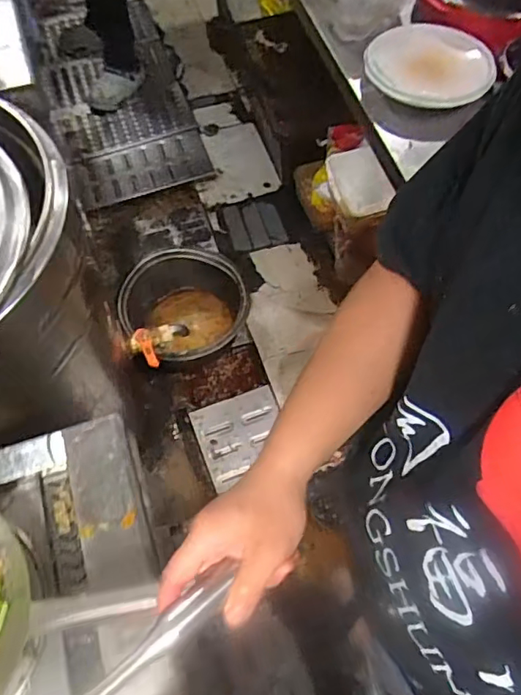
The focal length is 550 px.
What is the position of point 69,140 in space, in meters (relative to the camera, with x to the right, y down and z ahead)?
(-0.795, -0.859, 2.291)

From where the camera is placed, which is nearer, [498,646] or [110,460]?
[498,646]

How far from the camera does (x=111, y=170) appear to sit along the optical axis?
2139 millimetres

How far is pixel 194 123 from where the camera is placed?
88.00 inches

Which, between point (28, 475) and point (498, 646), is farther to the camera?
point (28, 475)

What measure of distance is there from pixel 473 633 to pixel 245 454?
4.108ft

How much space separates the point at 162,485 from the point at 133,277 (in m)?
0.633

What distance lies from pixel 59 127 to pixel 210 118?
64.1 centimetres

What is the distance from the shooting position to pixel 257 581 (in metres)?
0.389

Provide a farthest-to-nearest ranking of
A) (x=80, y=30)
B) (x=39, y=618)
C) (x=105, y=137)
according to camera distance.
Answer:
(x=80, y=30) > (x=105, y=137) > (x=39, y=618)

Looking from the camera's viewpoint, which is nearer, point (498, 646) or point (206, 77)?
point (498, 646)

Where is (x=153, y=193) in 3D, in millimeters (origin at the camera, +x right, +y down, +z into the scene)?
(-410, -589, 2108)

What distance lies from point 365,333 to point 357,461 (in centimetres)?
13.2

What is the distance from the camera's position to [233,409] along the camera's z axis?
1641 mm

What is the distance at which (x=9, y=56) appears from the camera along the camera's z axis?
4.023 ft

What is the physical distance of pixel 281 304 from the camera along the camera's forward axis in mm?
1814

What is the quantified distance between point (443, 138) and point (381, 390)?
2.543 feet

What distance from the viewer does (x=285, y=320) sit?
1.781 m

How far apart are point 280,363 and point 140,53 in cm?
175.8

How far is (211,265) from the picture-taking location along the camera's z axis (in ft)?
5.945

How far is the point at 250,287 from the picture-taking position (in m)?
1.872

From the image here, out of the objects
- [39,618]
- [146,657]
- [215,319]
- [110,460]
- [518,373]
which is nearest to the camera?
[146,657]

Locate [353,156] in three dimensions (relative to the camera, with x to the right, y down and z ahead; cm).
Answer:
(22.5, -46.1, 132.8)
